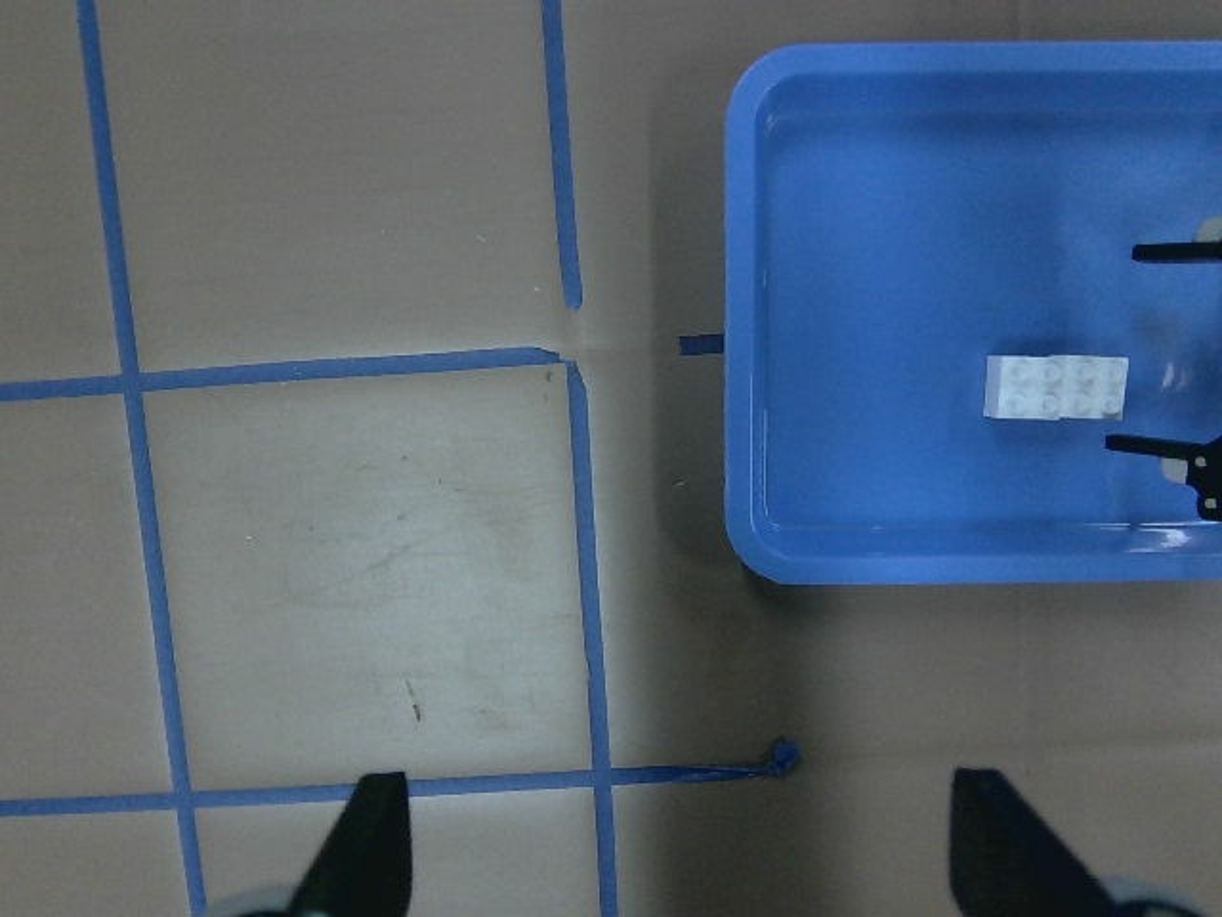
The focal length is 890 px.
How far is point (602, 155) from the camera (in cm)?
46.1
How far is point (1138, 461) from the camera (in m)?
0.475
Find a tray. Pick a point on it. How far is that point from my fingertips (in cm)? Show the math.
Where the fingertips would meet: at (684, 780), depth ~ 16.0 cm
Tray: at (940, 205), depth ~ 46.0 cm
Ahead = object depth - fingertip depth = 46.0 - 16.0 = 30.0 cm
Right of the fingertips ~ 15.6 cm
Down from the fingertips ~ -19.1 cm
Total distance = sqrt(ahead**2 + right**2 + down**2) = sqrt(30.0**2 + 15.6**2 + (-19.1)**2) = 38.8 cm
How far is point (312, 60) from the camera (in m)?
0.457
